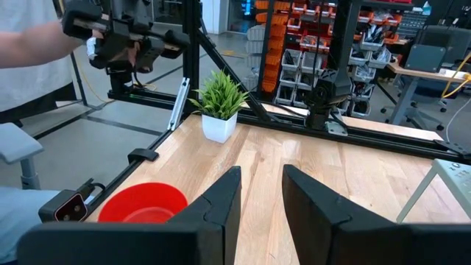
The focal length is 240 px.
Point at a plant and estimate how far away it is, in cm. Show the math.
Location: (223, 99)
Edge pixels: (203, 114), (233, 82)
Apparent size = √((233 - 203)² + (114 - 82)²) = 44 px
Actual size ≈ 9.9 cm
Distance = focal length × actual size / apparent size = 240 × 9.9 / 44 = 54.0 cm
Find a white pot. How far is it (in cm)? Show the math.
Location: (218, 128)
Edge pixels: (203, 129), (235, 127)
Apparent size = √((235 - 203)² + (129 - 127)²) = 32 px
Actual size ≈ 7.8 cm
Distance = focal length × actual size / apparent size = 240 × 7.8 / 32 = 58.5 cm
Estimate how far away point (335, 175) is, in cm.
50.9
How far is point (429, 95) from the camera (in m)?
2.333
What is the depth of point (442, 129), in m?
2.549
